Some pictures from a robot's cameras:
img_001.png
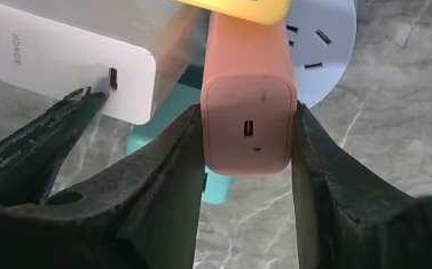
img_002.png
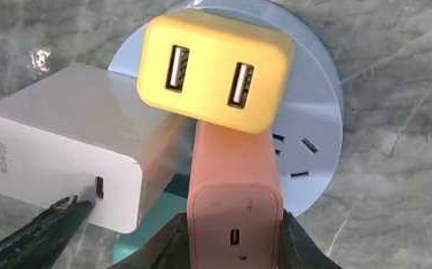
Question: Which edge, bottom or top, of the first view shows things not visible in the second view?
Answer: Bottom

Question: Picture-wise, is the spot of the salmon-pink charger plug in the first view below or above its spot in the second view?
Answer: Above

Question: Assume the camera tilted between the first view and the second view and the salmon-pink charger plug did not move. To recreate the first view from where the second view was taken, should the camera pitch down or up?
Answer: Down

